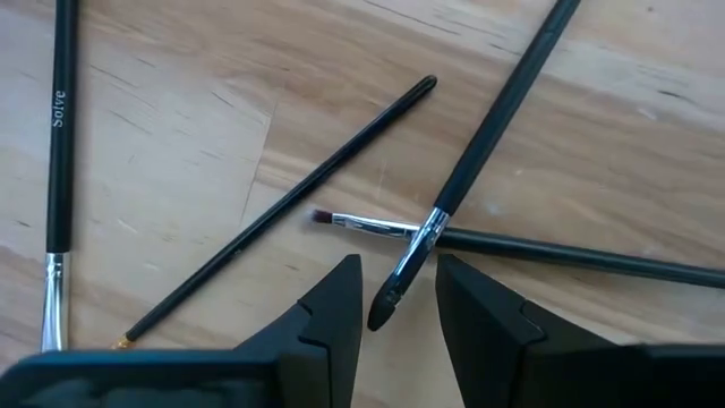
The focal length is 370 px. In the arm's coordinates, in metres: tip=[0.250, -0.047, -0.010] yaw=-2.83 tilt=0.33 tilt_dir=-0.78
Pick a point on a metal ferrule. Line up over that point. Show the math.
Metal ferrule: at (397, 230)
Spot straight below the gripper: (404, 266)
Error right in the picture ~ -0.002 m
Error up in the picture ~ 0.010 m
Picture right, in the arm's axes = (cos(yaw), sin(yaw)) = (cos(-2.83), sin(-2.83)) = (-0.952, -0.307)
Picture up, in the arm's axes = (-sin(yaw), cos(yaw)) = (0.307, -0.952)
Move = error right * picture right + error up * picture up = -0.002 * (-0.952, -0.307) + 0.010 * (0.307, -0.952) = (0.005, -0.009) m
New position = tip + move = (0.250, -0.047) + (0.005, -0.009) = (0.255, -0.056) m
Length of the move = sqrt(0.005**2 + (-0.009)**2) = 0.010 m
Lined up before the move (within 0.02 m)? 0.010 < 0.02, so yes
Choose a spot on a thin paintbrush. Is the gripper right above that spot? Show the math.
Thin paintbrush: at (514, 91)
Spot straight below the gripper: (404, 266)
Error right in the picture ~ 0.031 m
Error up in the picture ~ 0.051 m
Picture right, in the arm's axes = (cos(yaw), sin(yaw)) = (cos(-2.83), sin(-2.83)) = (-0.952, -0.307)
Picture up, in the arm's axes = (-sin(yaw), cos(yaw)) = (0.307, -0.952)
Move = error right * picture right + error up * picture up = 0.031 * (-0.952, -0.307) + 0.051 * (0.307, -0.952) = (-0.014, -0.058) m
New position = tip + move = (0.250, -0.047) + (-0.014, -0.058) = (0.236, -0.105) m
Length of the move = sqrt((-0.014)**2 + (-0.058)**2) = 0.060 m
Lined up (within 0.02 m)? 0.060 >= 0.02, so no
